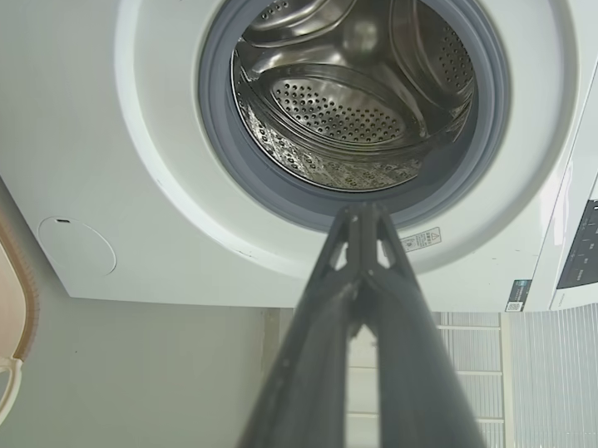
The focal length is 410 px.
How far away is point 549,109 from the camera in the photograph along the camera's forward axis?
1.291ft

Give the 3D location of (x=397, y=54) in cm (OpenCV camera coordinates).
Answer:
(10.8, -19.0, 43.2)

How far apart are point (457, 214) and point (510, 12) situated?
0.24m

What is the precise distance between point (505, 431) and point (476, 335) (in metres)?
0.39

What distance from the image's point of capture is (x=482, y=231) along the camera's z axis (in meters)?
0.51

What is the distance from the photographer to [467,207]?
49.2 centimetres

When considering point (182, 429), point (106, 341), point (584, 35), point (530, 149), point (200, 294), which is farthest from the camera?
point (182, 429)

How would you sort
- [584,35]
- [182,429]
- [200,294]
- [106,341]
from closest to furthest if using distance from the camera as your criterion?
[584,35] < [200,294] < [106,341] < [182,429]

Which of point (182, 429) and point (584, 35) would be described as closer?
point (584, 35)

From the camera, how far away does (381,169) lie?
52.4 centimetres

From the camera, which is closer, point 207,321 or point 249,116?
point 249,116

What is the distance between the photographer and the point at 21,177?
0.58 m

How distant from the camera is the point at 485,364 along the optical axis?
1700 mm

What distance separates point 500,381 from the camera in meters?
1.66

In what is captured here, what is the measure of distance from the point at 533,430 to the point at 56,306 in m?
1.75

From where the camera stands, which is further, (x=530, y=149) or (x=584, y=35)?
(x=530, y=149)

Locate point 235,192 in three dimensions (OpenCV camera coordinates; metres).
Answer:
(-0.079, -0.041, 0.544)

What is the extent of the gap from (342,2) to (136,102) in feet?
0.84

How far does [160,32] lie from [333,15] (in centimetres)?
18.3

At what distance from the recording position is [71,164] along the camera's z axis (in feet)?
1.79

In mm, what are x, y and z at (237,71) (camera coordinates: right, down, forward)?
(-70, -176, 476)

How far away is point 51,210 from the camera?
603 millimetres

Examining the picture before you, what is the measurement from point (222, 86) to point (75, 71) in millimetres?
154
